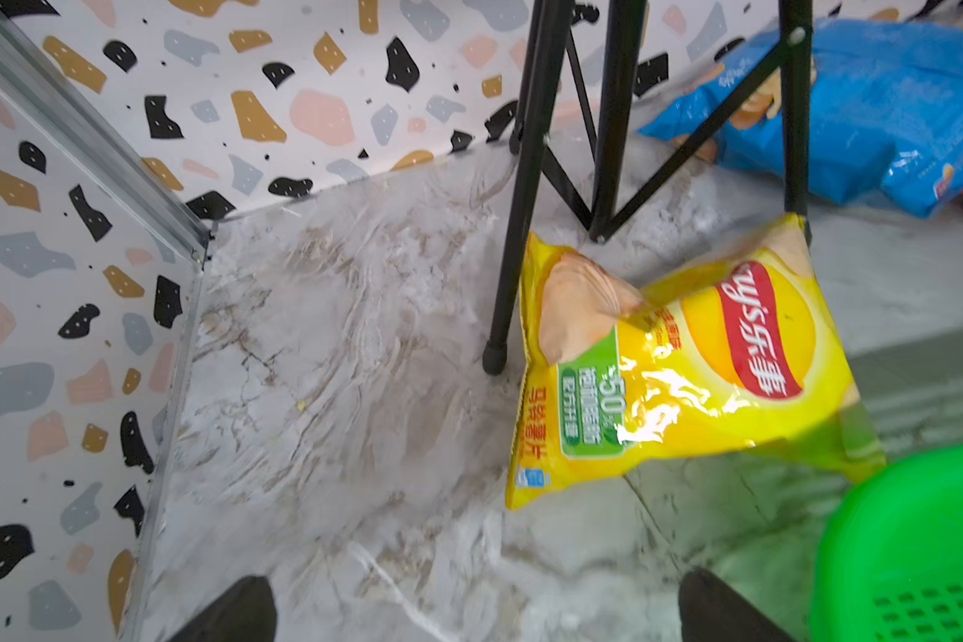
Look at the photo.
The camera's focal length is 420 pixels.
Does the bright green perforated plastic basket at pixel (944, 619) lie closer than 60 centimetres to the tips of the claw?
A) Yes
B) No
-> A
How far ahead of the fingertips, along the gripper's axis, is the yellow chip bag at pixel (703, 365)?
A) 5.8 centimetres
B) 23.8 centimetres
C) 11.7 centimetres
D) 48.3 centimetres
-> C
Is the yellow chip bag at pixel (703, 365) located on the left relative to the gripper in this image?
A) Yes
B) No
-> B
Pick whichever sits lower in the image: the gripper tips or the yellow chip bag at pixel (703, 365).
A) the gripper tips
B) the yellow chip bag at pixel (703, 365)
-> A
